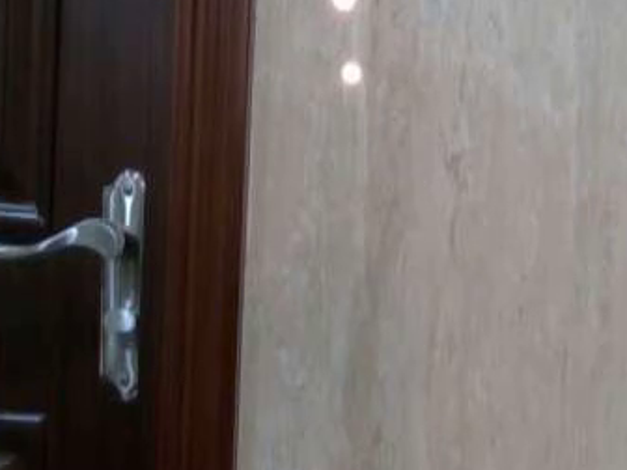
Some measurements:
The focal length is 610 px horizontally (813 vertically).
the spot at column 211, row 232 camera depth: 432 millimetres.
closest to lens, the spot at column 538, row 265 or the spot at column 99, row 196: The spot at column 538, row 265.
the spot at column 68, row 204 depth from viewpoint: 559 millimetres.
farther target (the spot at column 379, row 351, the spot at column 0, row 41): The spot at column 0, row 41.
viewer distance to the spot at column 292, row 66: 458 millimetres.
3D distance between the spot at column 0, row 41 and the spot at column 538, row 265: 470 millimetres.
